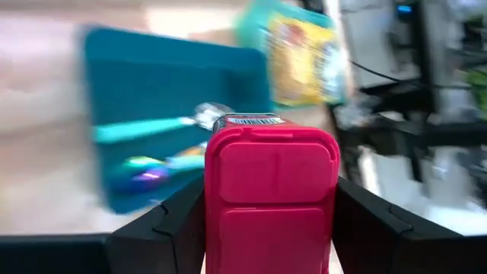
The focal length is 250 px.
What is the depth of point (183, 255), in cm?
6.7
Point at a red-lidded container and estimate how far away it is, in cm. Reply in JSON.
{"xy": [272, 159], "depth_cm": 7.8}
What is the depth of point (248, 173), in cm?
7.8
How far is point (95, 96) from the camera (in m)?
0.284
